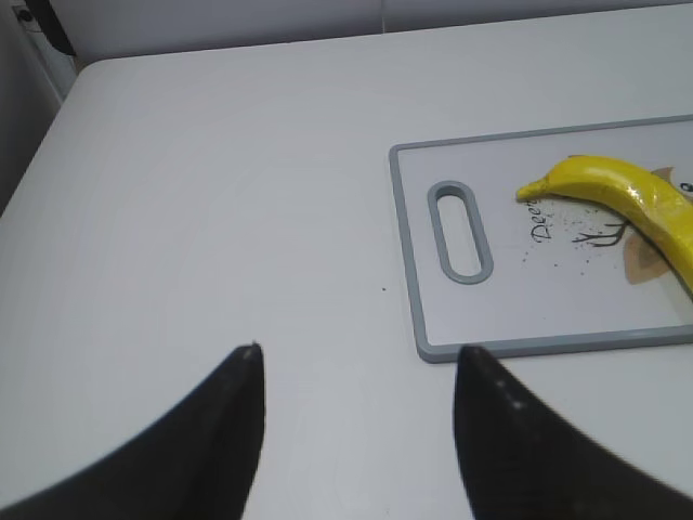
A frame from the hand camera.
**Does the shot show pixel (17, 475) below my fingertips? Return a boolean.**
True

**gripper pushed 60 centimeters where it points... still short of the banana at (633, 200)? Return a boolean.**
False

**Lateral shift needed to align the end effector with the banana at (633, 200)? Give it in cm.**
Right by 21.2 centimeters

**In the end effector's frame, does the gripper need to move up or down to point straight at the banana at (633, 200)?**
Down

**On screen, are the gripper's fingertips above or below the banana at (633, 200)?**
Below

